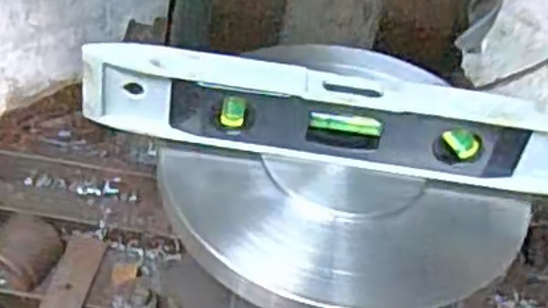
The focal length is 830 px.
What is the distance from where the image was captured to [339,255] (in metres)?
0.38

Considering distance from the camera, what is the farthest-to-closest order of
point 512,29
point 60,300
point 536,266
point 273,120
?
point 512,29 > point 536,266 > point 60,300 > point 273,120

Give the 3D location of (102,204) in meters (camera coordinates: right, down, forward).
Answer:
(-0.115, 0.034, 0.549)

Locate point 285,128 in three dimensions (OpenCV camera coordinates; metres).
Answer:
(0.005, -0.011, 0.356)

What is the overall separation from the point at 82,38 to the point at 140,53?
159.4 cm

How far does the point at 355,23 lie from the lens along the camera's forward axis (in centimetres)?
87.3

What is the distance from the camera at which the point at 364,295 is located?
1.240ft

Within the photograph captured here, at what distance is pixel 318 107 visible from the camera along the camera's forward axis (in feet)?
1.15

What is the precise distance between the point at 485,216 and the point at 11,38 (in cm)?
156.2

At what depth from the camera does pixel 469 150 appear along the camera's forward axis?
369 millimetres

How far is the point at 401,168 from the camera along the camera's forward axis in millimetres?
367

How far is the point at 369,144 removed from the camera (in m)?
0.37

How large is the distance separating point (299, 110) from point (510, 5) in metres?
1.48

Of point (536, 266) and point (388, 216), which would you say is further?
point (536, 266)

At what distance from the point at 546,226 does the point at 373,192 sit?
23.5 cm

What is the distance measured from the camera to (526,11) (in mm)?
1712

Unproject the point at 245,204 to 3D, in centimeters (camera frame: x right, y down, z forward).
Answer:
(-1.3, 2.3, 37.7)

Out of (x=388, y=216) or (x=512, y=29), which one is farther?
(x=512, y=29)

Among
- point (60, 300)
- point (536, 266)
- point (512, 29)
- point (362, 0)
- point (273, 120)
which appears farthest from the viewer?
point (512, 29)

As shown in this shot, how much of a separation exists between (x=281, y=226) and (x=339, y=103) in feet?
0.22

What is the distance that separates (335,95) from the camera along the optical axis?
34.7cm

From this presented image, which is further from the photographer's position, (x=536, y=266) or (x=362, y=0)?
(x=362, y=0)

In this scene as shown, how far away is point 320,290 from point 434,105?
9.8 cm
